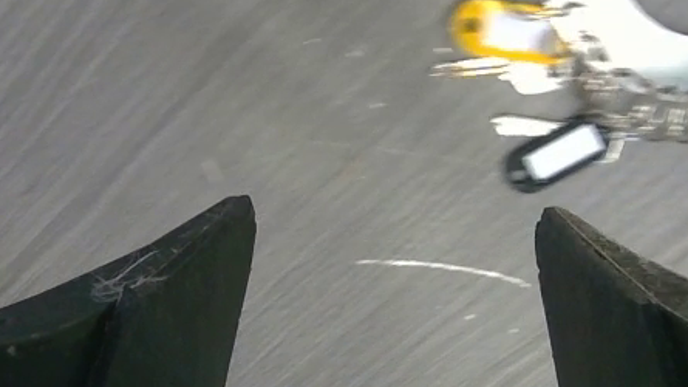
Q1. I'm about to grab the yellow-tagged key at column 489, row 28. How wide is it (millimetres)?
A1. 21 mm

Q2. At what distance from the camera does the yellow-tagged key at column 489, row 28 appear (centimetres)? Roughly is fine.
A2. 23 cm

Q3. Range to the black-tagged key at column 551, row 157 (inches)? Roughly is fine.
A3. 10 in

